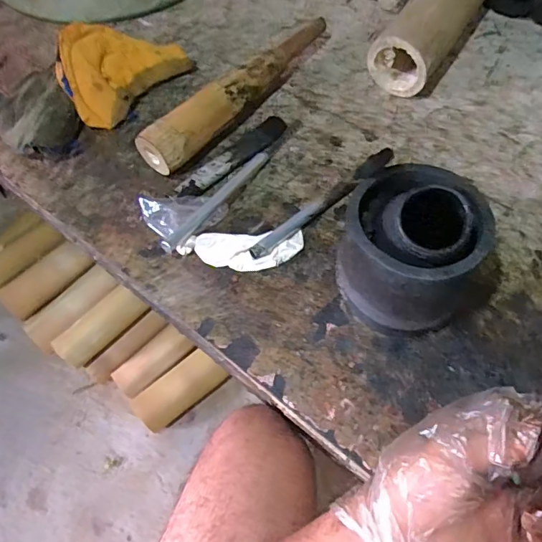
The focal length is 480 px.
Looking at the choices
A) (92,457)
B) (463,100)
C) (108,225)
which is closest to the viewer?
(108,225)

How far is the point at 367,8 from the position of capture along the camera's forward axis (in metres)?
0.64

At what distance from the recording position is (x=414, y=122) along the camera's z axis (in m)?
0.54

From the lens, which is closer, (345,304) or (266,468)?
(266,468)

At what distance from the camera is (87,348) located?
2.875ft

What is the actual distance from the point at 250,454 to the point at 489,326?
0.23m

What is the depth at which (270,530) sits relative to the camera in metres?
0.36

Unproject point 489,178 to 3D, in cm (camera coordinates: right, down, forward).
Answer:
(22.6, -9.6, 49.5)

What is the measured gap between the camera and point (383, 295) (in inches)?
14.36

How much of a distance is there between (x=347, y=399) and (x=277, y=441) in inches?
2.80

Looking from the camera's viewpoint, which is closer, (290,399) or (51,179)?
(290,399)

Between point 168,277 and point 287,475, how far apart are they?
207 mm

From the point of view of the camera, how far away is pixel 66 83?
0.53 meters

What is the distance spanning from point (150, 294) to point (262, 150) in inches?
7.81

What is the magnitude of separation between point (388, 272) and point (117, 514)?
2.535ft

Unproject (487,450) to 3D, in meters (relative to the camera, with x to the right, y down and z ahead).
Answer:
(0.128, 0.106, 0.283)

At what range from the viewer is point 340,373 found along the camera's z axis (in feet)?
1.31

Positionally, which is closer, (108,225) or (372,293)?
(372,293)

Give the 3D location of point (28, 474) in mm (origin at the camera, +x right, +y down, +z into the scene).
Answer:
(-452, 379, 891)

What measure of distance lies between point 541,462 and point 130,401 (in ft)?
2.54

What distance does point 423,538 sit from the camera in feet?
0.90

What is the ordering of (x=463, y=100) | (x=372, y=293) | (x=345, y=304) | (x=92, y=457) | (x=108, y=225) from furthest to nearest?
(x=92, y=457), (x=463, y=100), (x=108, y=225), (x=345, y=304), (x=372, y=293)

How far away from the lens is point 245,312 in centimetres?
43.1
